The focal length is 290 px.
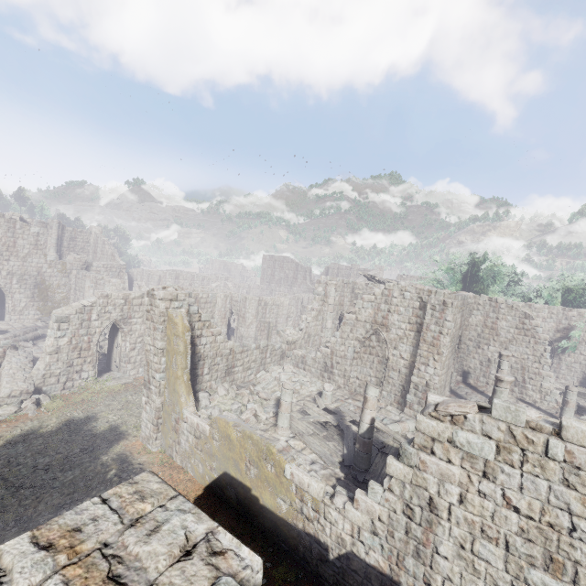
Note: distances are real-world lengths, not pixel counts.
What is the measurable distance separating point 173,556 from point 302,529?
8623 mm

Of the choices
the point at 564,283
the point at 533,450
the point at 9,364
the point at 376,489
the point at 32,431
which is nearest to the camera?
the point at 533,450

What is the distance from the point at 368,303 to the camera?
17.7m

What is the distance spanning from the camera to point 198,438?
459 inches

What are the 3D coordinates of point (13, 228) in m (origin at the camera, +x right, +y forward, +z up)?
(-28.60, 29.95, 6.60)

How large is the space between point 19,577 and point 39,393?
69.2 feet

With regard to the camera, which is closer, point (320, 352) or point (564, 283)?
point (320, 352)

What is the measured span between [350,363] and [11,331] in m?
29.2

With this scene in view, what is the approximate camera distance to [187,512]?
2.14 meters

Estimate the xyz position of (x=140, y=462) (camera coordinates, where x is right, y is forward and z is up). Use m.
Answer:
(-6.47, 12.44, -7.21)

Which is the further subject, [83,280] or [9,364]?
[83,280]

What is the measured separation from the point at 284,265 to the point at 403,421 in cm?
4200

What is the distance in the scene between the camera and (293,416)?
1431cm

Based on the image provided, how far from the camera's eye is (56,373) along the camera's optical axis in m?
17.8

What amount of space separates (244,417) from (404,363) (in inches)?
361

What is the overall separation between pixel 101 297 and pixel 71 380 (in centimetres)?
548

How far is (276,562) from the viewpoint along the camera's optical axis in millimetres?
8594

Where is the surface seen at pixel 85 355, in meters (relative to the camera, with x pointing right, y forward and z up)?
(-13.40, 18.94, -4.05)

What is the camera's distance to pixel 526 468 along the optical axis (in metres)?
5.58

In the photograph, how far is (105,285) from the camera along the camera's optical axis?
28.7 meters

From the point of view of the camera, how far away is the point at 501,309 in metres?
22.0

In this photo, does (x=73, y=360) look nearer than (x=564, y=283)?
Yes

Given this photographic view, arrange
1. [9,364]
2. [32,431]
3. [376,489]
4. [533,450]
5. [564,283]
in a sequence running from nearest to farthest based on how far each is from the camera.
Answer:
[533,450] → [376,489] → [32,431] → [9,364] → [564,283]
